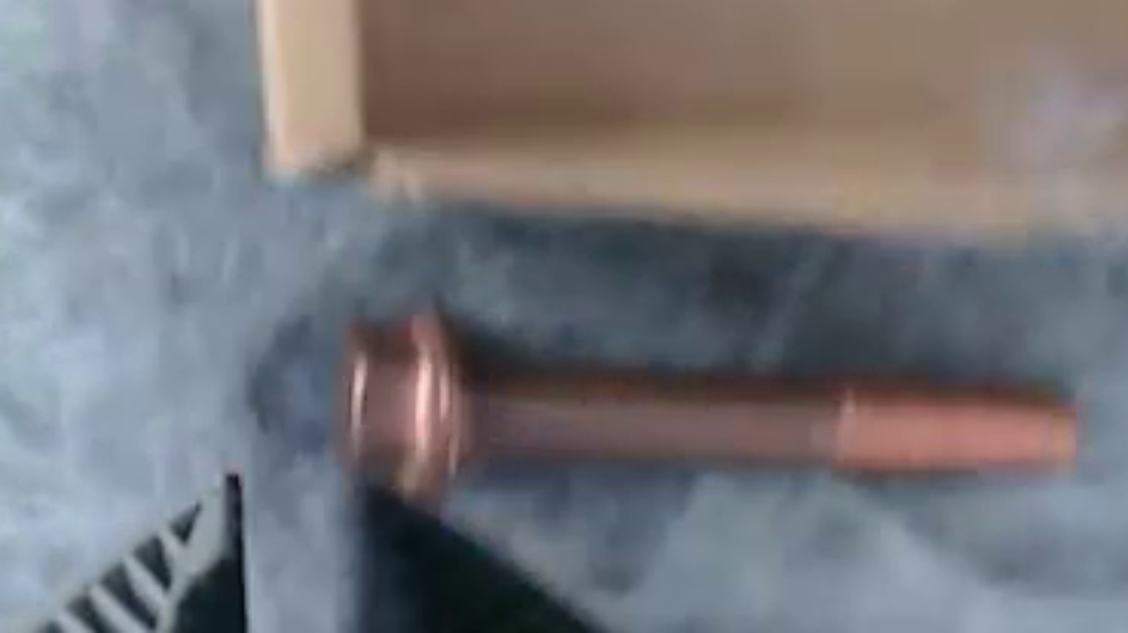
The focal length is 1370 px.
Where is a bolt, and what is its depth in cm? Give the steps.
Location: (698, 432)
Opposite edges: (346, 409), (1074, 409)
Apparent size = 1074 − 346 = 728 px
True size ≈ 6.9 cm
Distance = focal length × true size / apparent size = 1370 × 6.9 / 728 = 13.0 cm
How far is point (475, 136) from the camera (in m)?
0.117
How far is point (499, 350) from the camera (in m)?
0.128
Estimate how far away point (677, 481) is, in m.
0.132
